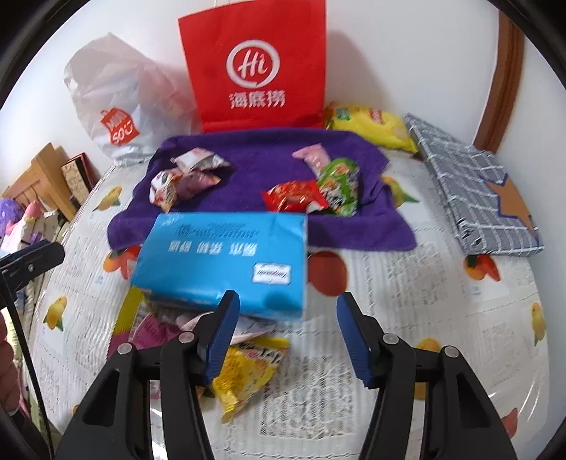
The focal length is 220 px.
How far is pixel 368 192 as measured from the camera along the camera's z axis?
24.2 cm

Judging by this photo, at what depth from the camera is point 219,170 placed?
0.316m

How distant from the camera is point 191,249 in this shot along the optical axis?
169 millimetres

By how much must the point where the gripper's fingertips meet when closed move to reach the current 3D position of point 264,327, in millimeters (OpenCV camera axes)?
(-20, 36, 43)

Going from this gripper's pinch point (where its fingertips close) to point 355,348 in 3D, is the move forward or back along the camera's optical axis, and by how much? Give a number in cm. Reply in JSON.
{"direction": "back", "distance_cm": 4.9}

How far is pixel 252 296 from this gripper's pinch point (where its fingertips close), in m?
0.033

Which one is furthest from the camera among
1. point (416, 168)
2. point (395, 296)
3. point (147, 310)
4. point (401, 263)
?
point (416, 168)

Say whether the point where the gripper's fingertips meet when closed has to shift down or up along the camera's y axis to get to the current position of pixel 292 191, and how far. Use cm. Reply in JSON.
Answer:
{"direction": "up", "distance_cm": 9.3}

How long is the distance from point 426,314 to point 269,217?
0.187m

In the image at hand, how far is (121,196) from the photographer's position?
316 millimetres

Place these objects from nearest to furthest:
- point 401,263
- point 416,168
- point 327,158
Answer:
1. point 401,263
2. point 327,158
3. point 416,168

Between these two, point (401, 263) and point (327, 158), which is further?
point (327, 158)

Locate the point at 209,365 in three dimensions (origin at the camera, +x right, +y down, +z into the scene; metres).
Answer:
(-0.028, 0.045, 0.066)

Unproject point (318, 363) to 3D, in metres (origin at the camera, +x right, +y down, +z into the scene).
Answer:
(0.027, 0.108, 0.168)

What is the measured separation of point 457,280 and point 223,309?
0.258 m

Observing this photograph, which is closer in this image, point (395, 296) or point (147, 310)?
point (147, 310)

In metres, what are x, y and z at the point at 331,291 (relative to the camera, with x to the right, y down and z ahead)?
(0.044, 0.050, 0.209)

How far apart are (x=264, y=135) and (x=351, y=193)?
199mm

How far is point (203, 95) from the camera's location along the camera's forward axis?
29.9 centimetres

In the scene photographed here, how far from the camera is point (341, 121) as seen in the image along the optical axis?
1.125 ft

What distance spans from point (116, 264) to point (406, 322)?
1.183ft

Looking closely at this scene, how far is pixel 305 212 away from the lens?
0.248 meters

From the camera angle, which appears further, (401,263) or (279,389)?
(401,263)

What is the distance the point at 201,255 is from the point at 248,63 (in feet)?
0.981

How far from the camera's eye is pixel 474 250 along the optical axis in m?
0.202

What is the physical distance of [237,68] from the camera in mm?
258

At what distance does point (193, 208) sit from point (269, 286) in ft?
0.606
